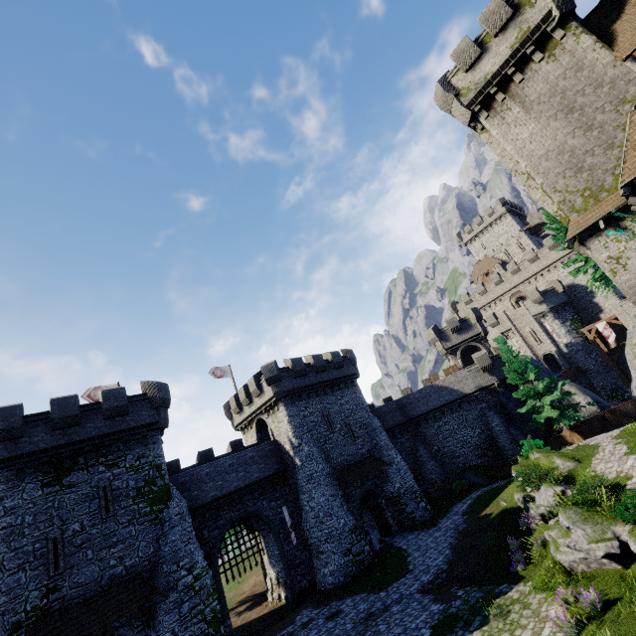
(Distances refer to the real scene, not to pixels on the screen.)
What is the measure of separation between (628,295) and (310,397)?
2323 cm

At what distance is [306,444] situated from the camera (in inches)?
1062

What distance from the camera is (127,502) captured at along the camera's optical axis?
18.9 metres

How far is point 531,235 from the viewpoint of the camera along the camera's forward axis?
6300cm

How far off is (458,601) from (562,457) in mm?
10487

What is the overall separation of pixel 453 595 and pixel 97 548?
18.4 meters

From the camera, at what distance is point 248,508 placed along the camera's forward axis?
82.9ft

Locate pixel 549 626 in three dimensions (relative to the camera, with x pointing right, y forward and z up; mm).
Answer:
(7759, 10680, -10363)

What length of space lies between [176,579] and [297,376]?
16.2 m

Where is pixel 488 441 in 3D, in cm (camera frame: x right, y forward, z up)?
(1802, 3362, -1308)

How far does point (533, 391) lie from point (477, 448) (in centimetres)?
959

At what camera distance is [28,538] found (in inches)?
634

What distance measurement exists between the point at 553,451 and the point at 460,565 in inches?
401

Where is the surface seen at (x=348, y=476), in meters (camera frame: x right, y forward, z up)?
(2.58, 27.11, -13.51)

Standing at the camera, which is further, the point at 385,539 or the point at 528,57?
the point at 385,539

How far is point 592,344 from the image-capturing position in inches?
1704

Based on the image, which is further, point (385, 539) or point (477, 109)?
point (385, 539)

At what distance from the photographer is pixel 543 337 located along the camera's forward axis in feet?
152

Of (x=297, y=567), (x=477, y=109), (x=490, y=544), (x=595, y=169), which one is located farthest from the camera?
(x=297, y=567)

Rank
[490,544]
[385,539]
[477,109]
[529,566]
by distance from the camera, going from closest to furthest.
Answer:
[529,566] → [490,544] → [477,109] → [385,539]

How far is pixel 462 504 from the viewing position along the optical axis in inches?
1080

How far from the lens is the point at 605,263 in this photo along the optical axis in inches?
671

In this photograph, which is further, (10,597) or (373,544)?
(373,544)
